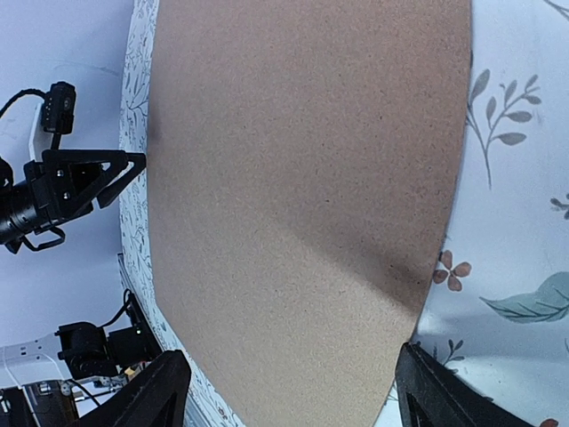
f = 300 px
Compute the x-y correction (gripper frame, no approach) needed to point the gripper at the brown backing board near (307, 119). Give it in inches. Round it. right by 0 inches, up by 3 inches
